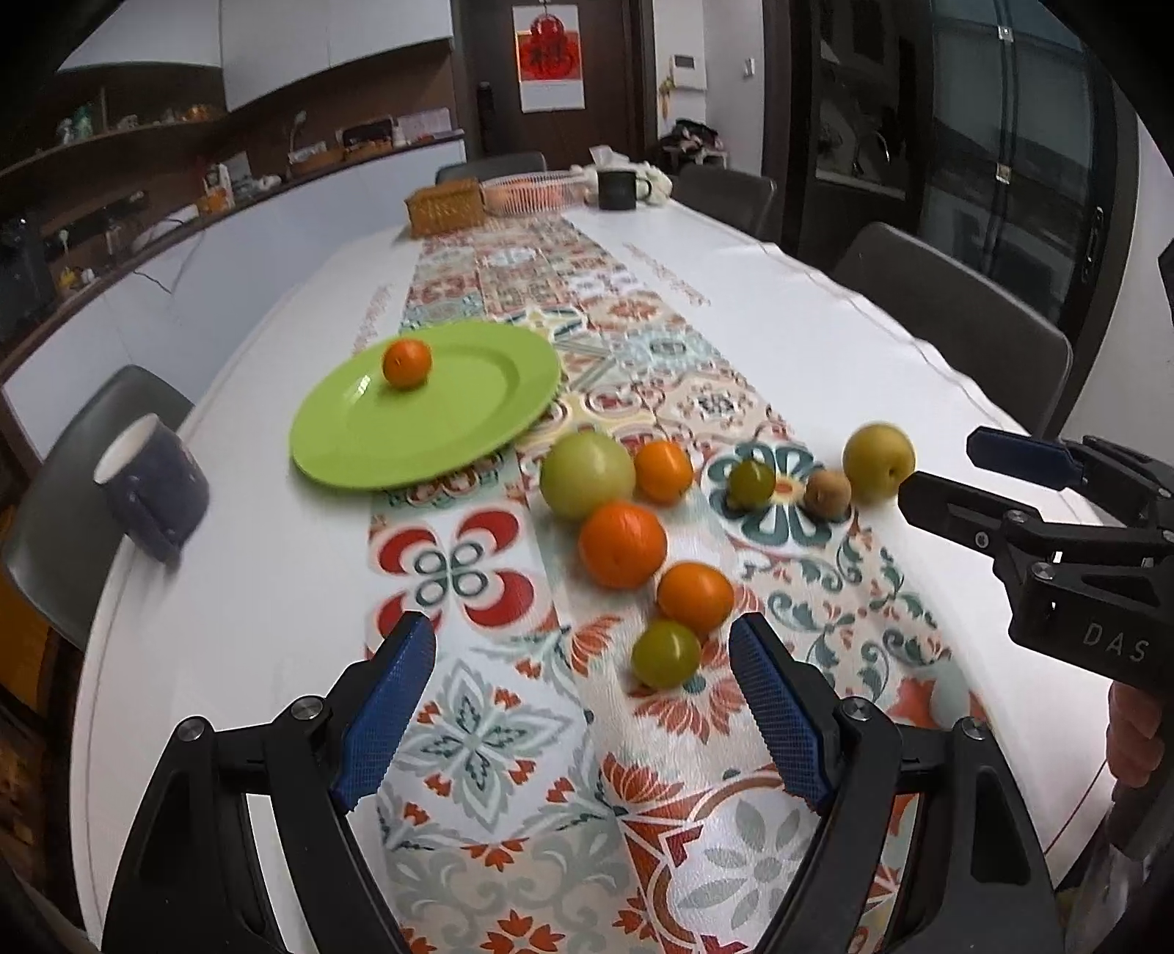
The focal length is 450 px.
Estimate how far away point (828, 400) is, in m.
0.32
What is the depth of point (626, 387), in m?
0.33
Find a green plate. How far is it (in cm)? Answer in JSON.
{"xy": [356, 435], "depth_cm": 30.7}
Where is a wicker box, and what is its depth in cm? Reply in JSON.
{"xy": [446, 207], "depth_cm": 75.3}
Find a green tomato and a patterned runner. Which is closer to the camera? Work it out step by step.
Green tomato: at (666, 654), depth ≈ 17.0 cm
Patterned runner: at (560, 806), depth ≈ 14.7 cm
Compare the depths: 14.7 < 17.0
Answer: patterned runner
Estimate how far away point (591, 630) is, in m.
0.20
